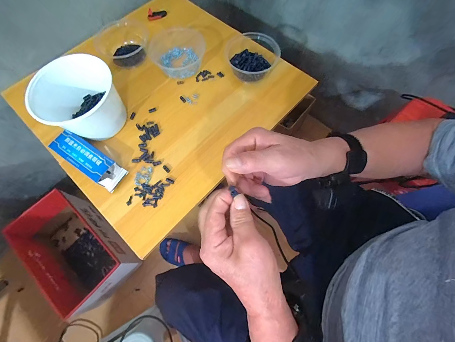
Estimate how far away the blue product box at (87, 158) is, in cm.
48.1
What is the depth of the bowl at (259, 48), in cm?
54.7
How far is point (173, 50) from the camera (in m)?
0.538
